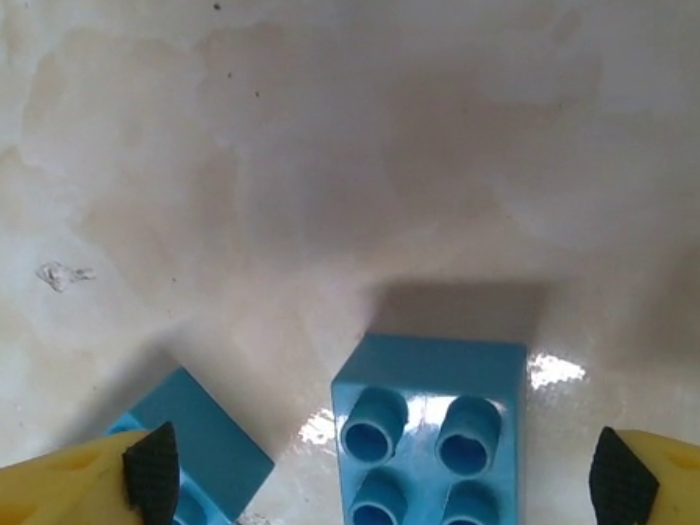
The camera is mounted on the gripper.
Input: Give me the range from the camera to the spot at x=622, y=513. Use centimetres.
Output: Around 8.4 cm.
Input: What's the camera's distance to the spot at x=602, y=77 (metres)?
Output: 0.094 m or so.
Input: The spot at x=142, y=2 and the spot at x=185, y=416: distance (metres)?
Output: Approximately 0.085 m.
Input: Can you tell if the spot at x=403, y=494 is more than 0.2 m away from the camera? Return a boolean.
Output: False
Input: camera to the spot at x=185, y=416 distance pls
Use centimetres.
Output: It's roughly 13.5 cm from the lens.
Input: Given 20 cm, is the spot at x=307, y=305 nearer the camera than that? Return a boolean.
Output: True
